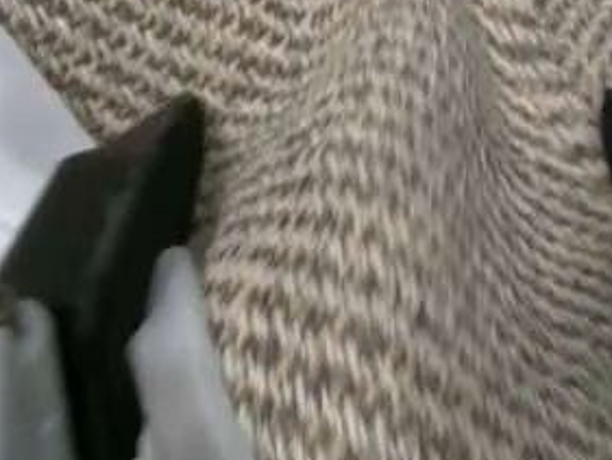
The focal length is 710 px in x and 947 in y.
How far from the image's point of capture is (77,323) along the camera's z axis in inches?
3.52

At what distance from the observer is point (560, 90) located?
143 mm

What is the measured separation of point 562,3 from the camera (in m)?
0.147

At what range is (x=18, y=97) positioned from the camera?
14.3cm

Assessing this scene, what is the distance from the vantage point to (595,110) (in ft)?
0.465

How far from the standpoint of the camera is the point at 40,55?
0.470 feet
